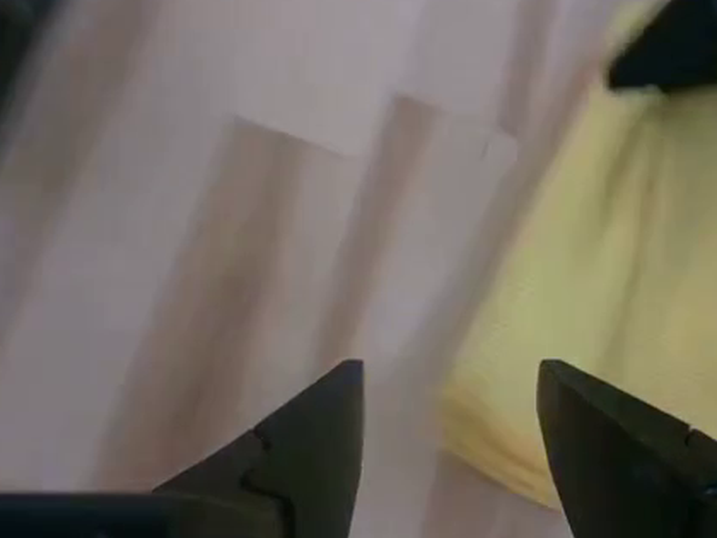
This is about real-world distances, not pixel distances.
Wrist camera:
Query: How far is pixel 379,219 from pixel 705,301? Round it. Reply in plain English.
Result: Approximately 11 centimetres.
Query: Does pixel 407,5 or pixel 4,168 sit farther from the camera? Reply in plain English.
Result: My answer is pixel 407,5.
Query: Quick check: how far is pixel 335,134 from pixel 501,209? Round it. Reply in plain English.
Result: Estimated: 6 centimetres.
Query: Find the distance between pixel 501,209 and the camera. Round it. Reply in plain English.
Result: Roughly 18 centimetres.
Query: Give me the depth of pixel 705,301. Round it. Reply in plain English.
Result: I'd say 17 centimetres.
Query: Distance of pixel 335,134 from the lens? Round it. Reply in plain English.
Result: 17 centimetres, roughly.
